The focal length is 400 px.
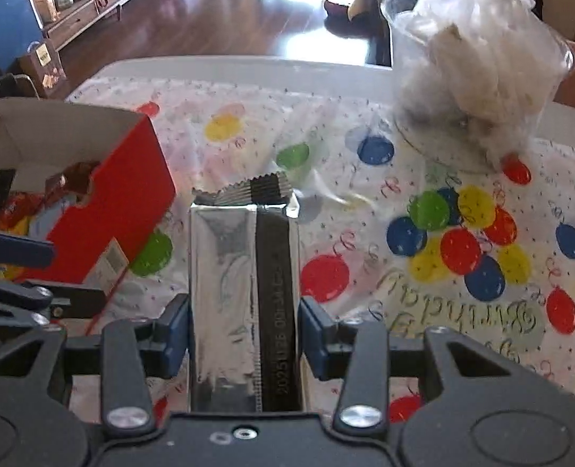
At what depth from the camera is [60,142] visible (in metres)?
0.411

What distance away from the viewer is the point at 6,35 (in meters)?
1.620

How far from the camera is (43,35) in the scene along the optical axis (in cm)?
189.3

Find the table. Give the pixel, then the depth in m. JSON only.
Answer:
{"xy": [212, 65], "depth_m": 0.586}

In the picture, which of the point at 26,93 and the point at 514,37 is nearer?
the point at 514,37

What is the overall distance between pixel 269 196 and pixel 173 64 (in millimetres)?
551

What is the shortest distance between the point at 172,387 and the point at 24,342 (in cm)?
23.3

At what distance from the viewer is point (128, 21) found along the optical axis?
270.8 centimetres

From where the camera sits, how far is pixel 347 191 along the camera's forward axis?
0.405m

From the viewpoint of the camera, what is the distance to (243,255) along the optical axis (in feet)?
0.461

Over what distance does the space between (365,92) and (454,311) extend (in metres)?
0.331

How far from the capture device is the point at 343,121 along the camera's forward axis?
0.477m

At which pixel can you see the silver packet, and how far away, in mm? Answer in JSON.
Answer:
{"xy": [244, 291], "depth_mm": 135}

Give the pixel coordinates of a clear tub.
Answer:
(475,73)

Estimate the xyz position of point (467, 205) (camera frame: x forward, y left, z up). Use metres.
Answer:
(0.387, -0.191, 0.027)

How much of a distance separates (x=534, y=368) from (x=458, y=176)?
0.736 feet

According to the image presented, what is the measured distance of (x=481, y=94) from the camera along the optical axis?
33.8 cm

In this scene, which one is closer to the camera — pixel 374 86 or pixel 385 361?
pixel 385 361

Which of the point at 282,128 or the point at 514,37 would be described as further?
the point at 282,128

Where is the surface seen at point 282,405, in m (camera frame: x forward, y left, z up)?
(0.118, 0.000, -0.055)
